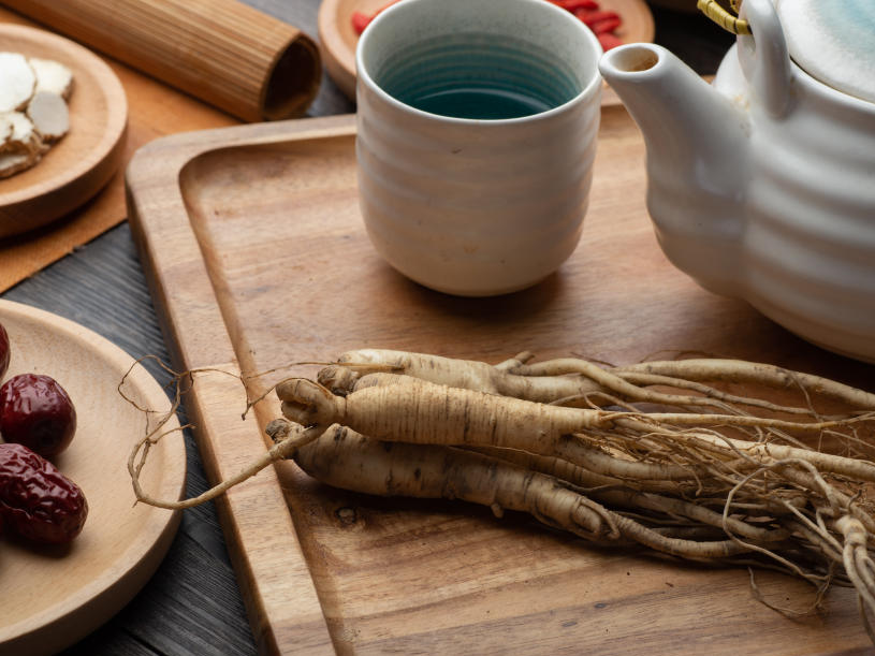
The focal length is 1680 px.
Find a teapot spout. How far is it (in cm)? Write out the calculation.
Location: (686, 159)
Opposite edges: (650, 45), (731, 294)
Apparent size = sqrt((731 - 650)**2 + (294 - 45)**2) = 262 px
Physical size ~ 7.4 cm
Depth = focal length * physical size / apparent size = 1680 * 7.4 / 262 = 47.5 cm
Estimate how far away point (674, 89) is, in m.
0.461
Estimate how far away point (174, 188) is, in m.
0.548
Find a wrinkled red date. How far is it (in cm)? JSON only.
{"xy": [30, 493], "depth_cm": 43.8}
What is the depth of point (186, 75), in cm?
63.0
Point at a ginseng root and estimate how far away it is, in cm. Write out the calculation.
Location: (472, 484)
Opposite edges: (266, 429), (740, 552)
Apparent size = sqrt((740 - 266)**2 + (552 - 429)**2) = 490 px
Physical size ~ 13.4 cm
Depth = focal length * physical size / apparent size = 1680 * 13.4 / 490 = 45.9 cm
